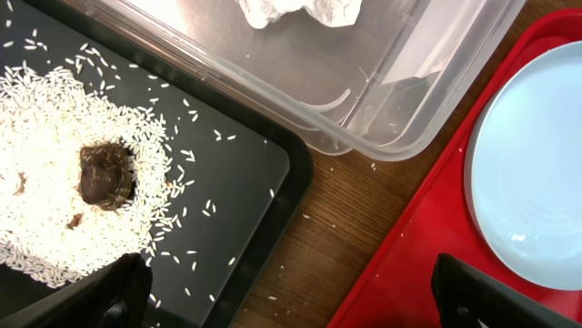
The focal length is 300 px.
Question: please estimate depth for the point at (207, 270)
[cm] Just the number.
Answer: 21.7

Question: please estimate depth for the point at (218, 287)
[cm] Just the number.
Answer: 21.9

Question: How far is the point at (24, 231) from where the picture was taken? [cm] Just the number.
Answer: 20.1

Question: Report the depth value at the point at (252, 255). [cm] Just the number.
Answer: 21.5

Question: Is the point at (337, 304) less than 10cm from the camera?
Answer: nope

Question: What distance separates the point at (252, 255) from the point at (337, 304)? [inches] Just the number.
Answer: 3.2

